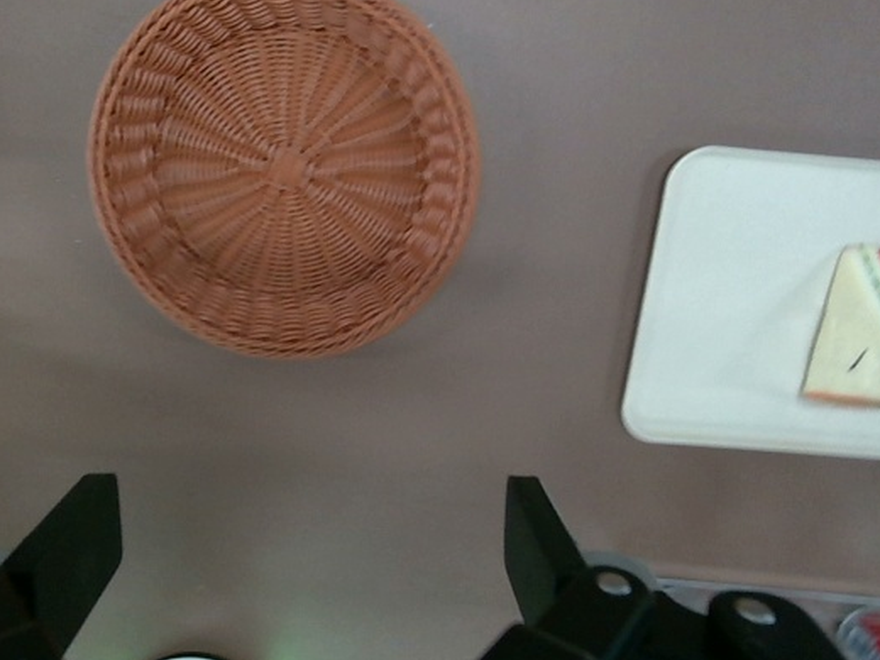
Operator: sideways + vertical offset from gripper axis to the bare basket at (281,163)
Measure in mm. Number only. Count right and up as positive.
Robot: [-54, 80]
Operator: Given the gripper's current pointing direction, how far ahead of the fingertips is the bare basket at (281,163)? Measure in mm. Number only.
Robot: 383
